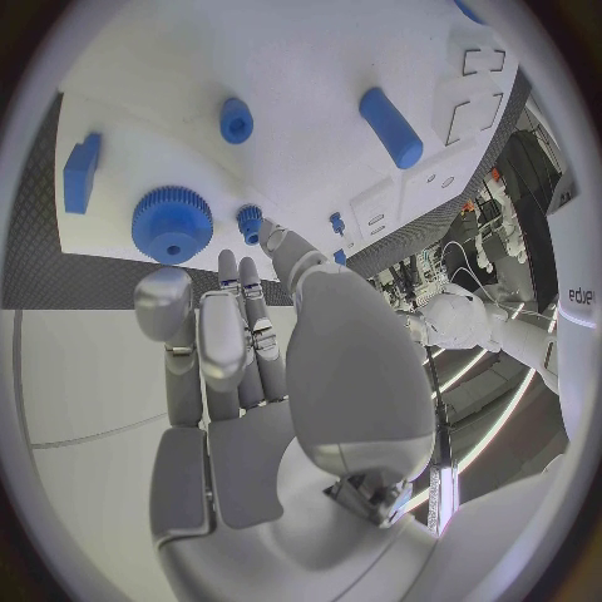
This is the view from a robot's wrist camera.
At what distance from the camera does point (258, 181) appear in cm? Number only.
10.5
How much farther into the scene does the small blue peg at (250, 222) lie than the blue gear at (171, 225) in cm? Number only.
4.0
I need the depth offset of point (153, 395) relative to point (159, 171), please. Give it in cm. Number only.
58.9
Let me check the distance from the blue gear at (171, 225) to the small blue peg at (250, 222). Give it in cm. Number only.
6.0
What's the depth to point (265, 168) in cm? Number only.
9.8
Depth of point (203, 276) from the viewer in cm? Number only.
20.2
am i right that point (310, 198) is further from camera than point (262, 192)
Reply YES or NO.
YES
How far apart are point (203, 276) and point (310, 198) in real space, point to point in cm? Number only.
15.3
